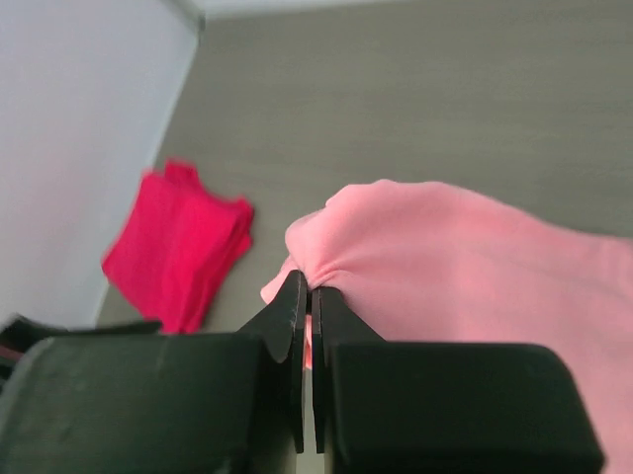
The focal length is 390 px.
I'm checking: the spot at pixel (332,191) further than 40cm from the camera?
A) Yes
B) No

A

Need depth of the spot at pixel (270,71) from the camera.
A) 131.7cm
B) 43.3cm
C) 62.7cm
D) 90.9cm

C

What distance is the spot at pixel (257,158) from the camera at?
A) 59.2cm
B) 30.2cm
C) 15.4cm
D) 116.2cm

A

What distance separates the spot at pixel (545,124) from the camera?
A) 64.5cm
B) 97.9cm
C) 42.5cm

C

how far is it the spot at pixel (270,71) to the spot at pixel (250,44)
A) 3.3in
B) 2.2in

A

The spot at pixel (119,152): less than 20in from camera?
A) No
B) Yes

A

